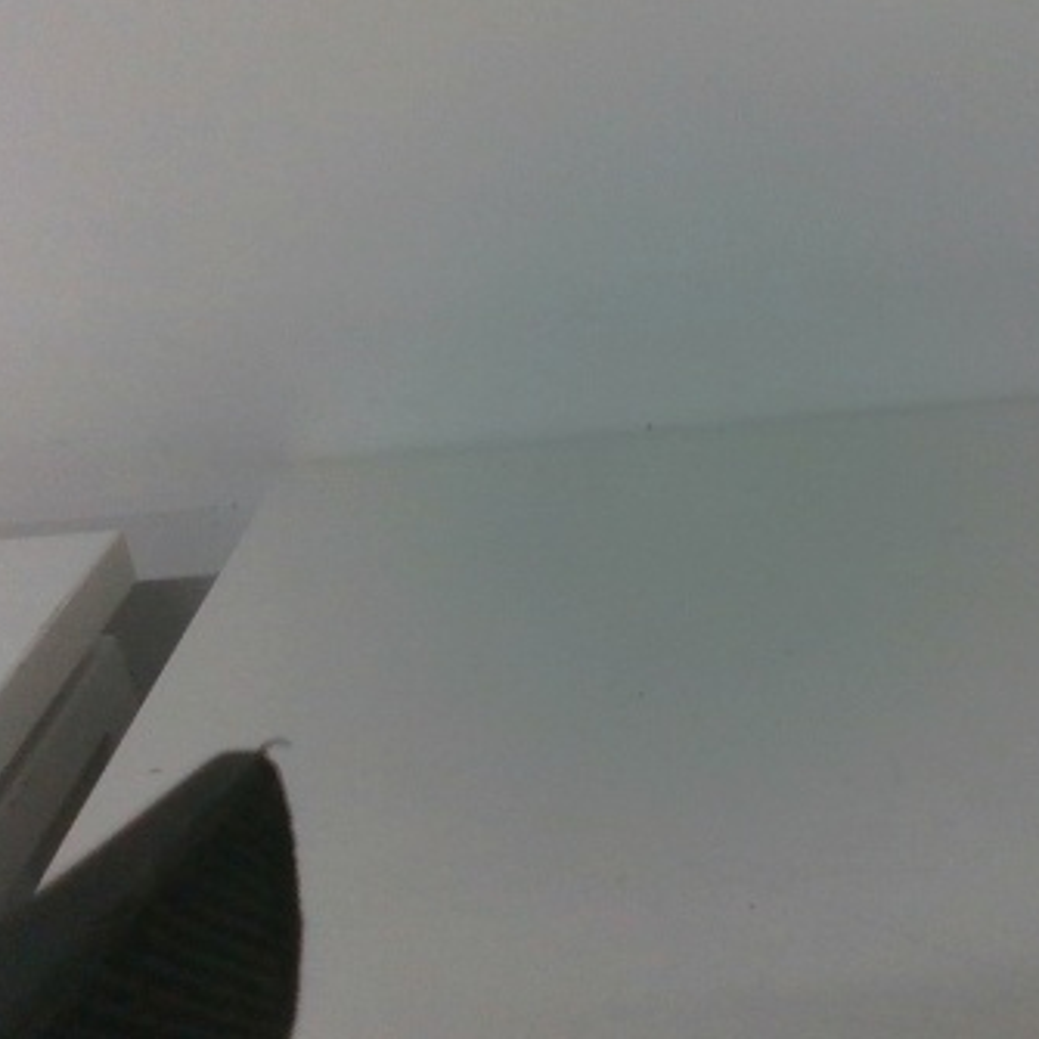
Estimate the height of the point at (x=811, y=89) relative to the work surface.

It's 5.8 inches up.

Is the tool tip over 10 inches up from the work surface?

Nope.

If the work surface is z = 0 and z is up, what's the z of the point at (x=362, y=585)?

It's 0.0 inches up.

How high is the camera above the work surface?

The camera is at 10.6 inches.

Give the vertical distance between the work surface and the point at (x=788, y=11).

Its height is 7.0 inches.

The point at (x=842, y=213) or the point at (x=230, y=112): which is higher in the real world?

The point at (x=230, y=112) is higher.

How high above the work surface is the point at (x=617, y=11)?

It's 7.3 inches up.

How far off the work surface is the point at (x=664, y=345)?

It's 1.6 inches up.

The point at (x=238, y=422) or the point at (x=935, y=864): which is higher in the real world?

It's the point at (x=238, y=422).

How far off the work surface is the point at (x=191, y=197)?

Its height is 5.0 inches.

